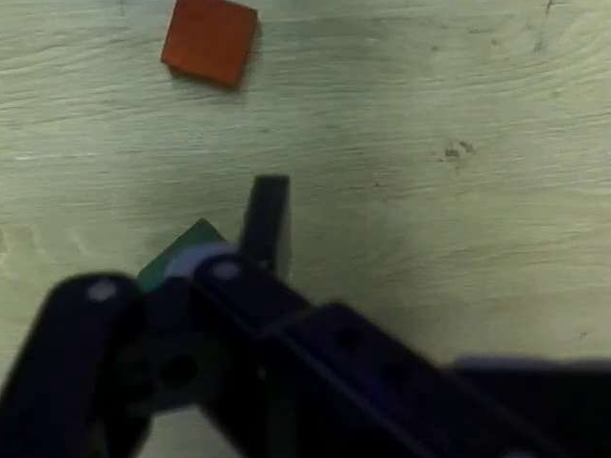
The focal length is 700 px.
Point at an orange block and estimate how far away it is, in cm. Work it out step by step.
Location: (213, 26)
Endpoints: (170, 26), (250, 50)
Size in pixels = √((250 - 170)² + (50 - 26)²) = 84 px
Actual size ≈ 4.3 cm
Distance = focal length × actual size / size in pixels = 700 × 4.3 / 84 = 35.8 cm
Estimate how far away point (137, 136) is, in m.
0.383
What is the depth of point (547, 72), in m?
0.413
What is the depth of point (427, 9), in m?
0.395
